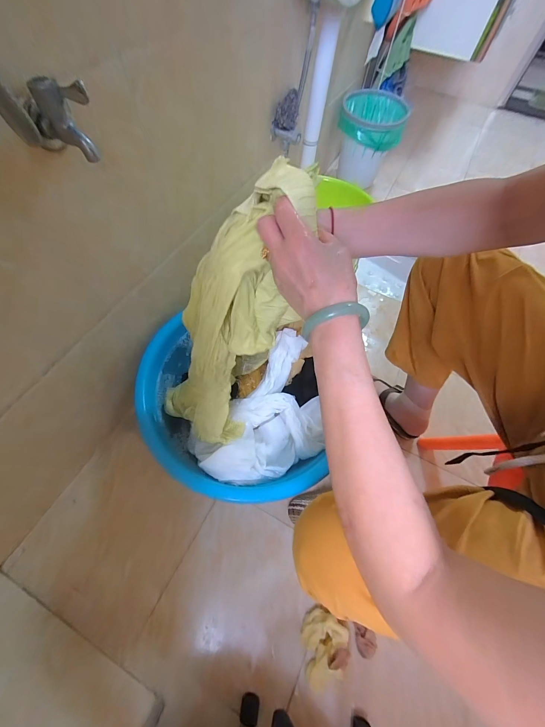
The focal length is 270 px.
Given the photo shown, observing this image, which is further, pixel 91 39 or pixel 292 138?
pixel 292 138

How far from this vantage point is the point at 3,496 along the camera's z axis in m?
0.50

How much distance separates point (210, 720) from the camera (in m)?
0.47

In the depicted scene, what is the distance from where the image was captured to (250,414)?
1.996ft

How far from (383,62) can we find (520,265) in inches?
55.15

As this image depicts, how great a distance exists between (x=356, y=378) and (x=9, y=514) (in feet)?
2.30

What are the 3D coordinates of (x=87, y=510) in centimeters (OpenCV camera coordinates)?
(-41.2, 32.7, 61.1)

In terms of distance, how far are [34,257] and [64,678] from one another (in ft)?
2.11

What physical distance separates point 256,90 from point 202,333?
75.0 centimetres

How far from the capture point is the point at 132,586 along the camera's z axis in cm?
55.5

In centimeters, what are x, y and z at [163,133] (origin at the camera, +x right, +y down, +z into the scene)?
(-18.6, -39.6, 47.3)

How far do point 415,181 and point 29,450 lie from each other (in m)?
1.99

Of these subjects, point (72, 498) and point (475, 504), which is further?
point (72, 498)

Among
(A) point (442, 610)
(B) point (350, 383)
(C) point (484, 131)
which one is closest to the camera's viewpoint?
(A) point (442, 610)

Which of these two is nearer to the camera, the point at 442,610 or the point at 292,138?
the point at 442,610

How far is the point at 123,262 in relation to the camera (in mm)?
505

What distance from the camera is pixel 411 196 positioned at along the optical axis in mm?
326

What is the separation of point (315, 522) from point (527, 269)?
0.46m

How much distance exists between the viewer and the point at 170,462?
0.53 metres

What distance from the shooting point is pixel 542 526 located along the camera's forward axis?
0.30 m

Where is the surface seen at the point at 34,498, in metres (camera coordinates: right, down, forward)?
(-0.491, 0.279, 0.568)

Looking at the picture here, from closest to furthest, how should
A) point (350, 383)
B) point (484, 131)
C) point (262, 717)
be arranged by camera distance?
point (350, 383) → point (262, 717) → point (484, 131)

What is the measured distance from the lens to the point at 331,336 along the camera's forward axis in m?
0.25
